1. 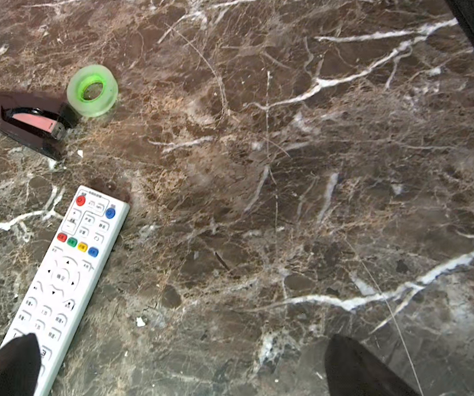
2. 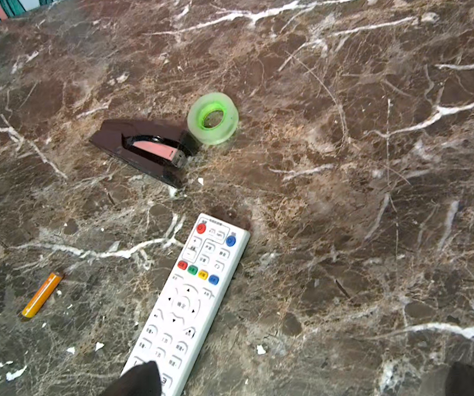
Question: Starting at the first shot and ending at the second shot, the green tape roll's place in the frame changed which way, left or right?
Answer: right

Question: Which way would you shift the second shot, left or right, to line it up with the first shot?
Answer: left

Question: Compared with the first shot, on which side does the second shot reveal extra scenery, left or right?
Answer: left

